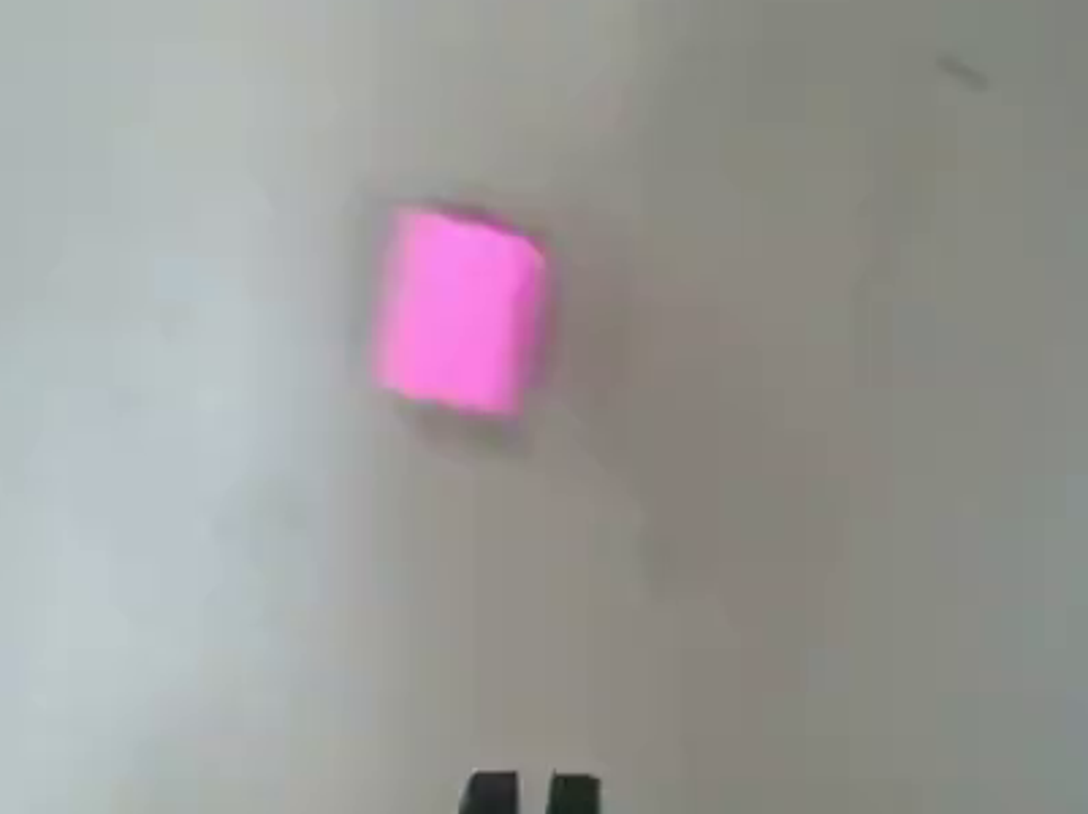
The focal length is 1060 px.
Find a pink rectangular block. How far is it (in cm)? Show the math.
Pixel: (465, 286)
Endpoints: (446, 404), (475, 220)
Apparent size = √((475 - 446)² + (404 - 220)²) = 186 px
Real size ≈ 3.4 cm
Depth = focal length · real size / apparent size = 1060 · 3.4 / 186 = 19.4 cm
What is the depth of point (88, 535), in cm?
21.3
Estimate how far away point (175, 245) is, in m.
0.20
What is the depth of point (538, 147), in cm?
19.5
